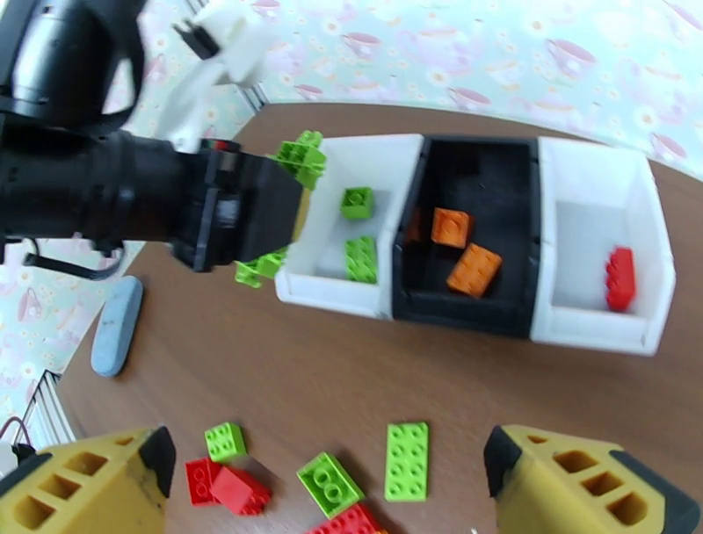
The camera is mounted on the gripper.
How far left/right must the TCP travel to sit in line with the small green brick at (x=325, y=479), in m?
Close to 0.013 metres to the left.

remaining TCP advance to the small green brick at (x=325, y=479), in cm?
Estimated 10.0 centimetres.

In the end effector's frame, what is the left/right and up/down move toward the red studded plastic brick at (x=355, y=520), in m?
Move 0.011 metres to the right and 0.191 metres down.

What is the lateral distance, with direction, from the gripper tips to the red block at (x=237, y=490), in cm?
Approximately 8.9 centimetres to the left.

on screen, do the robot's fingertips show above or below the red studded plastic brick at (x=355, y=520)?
The robot's fingertips appear above the red studded plastic brick at (x=355, y=520) in the 2D image.

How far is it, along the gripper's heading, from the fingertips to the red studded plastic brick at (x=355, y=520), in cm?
About 6.1 centimetres, forward only.

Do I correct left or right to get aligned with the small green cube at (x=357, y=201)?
Looks like right.

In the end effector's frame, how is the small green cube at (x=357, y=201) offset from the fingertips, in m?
In the tool frame, the offset from the fingertips to the small green cube at (x=357, y=201) is 0.018 metres to the right, 0.032 metres down and 0.337 metres forward.

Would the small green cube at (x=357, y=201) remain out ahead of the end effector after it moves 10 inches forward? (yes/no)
yes

